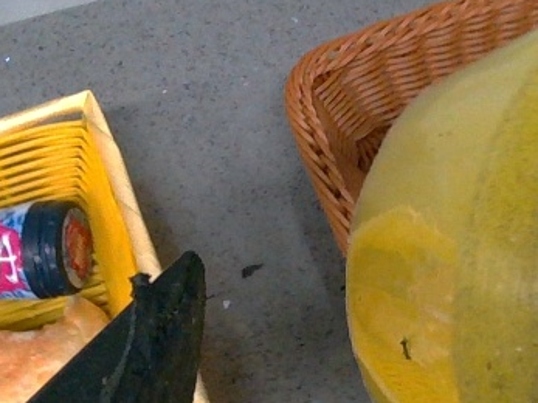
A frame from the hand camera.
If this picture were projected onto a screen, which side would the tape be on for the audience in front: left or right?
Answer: Right.
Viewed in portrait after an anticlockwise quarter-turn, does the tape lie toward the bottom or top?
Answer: Top.
